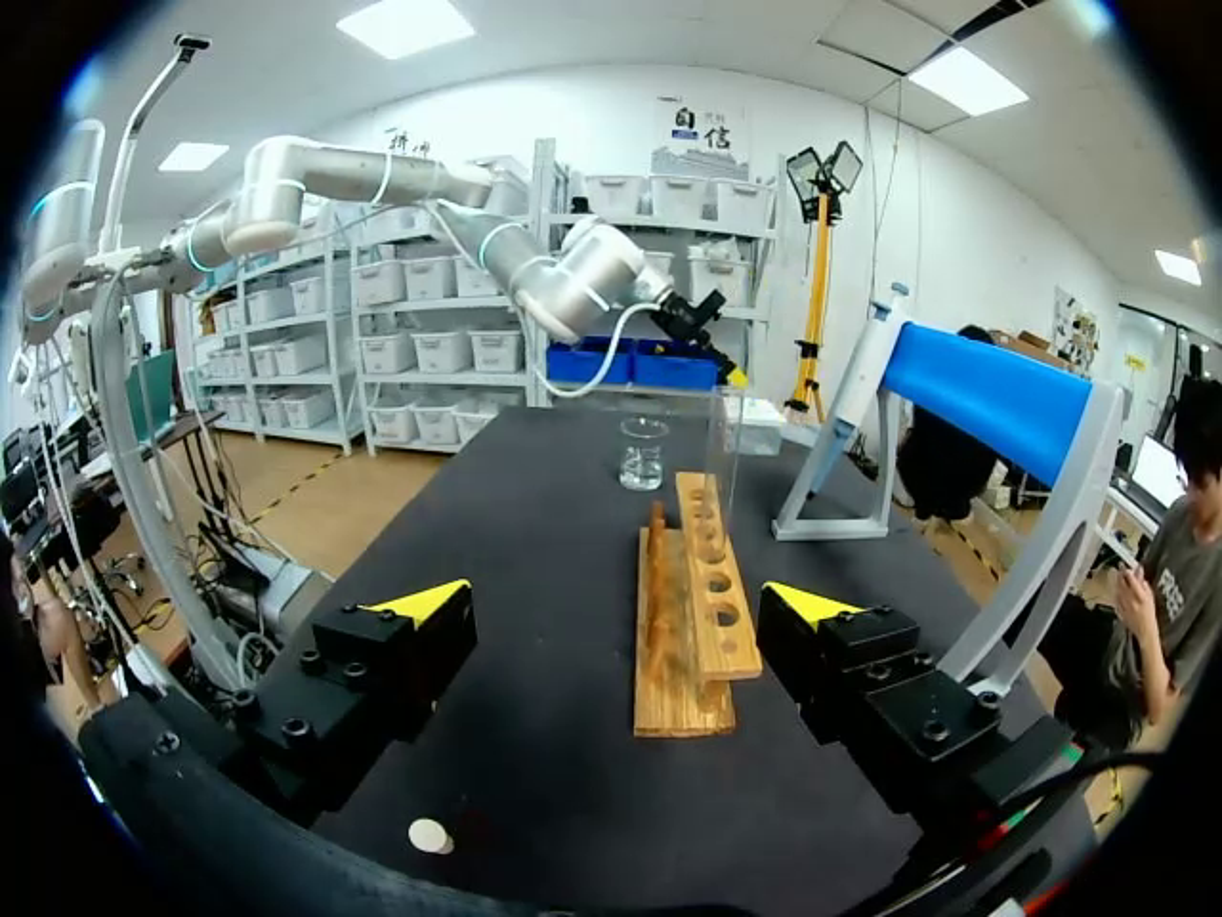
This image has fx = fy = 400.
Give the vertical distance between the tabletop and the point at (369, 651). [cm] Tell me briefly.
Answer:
Its height is 20.6 centimetres.
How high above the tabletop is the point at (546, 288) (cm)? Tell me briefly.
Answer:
Its height is 25.9 centimetres.
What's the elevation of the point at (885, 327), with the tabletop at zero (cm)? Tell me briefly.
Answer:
Its height is 25.6 centimetres.
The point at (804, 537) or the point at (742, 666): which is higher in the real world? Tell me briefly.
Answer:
The point at (742, 666) is higher.
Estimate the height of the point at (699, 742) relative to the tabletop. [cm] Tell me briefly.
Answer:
It's 0.0 centimetres up.
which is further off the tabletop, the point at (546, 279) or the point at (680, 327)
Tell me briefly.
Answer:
The point at (546, 279) is higher.
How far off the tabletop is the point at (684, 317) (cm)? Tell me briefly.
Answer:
It's 21.8 centimetres up.
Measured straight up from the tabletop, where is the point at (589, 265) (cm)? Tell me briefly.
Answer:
Its height is 29.4 centimetres.
